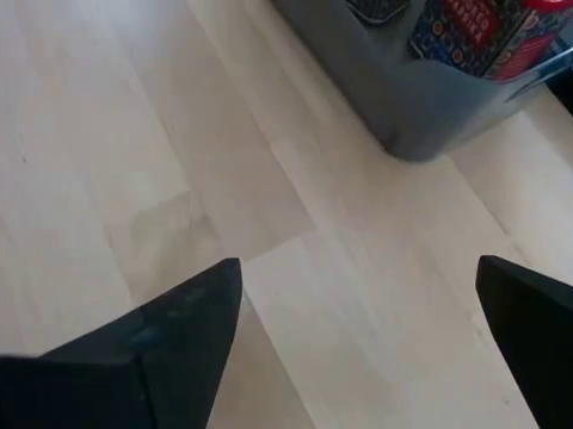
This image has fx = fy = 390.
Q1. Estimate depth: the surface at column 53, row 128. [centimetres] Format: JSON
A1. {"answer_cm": 21.6}

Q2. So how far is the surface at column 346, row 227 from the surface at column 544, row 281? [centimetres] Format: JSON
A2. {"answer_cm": 12.7}

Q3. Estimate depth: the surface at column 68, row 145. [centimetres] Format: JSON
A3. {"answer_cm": 21.3}

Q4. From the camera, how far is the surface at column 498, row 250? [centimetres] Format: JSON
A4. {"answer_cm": 20.7}

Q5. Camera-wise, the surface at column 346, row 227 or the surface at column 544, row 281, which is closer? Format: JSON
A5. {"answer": "surface at column 544, row 281"}

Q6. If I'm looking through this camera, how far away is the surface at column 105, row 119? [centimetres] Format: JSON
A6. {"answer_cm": 22.0}

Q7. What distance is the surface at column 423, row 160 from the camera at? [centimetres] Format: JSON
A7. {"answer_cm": 21.8}

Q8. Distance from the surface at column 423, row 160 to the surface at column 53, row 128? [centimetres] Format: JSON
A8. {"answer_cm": 20.3}

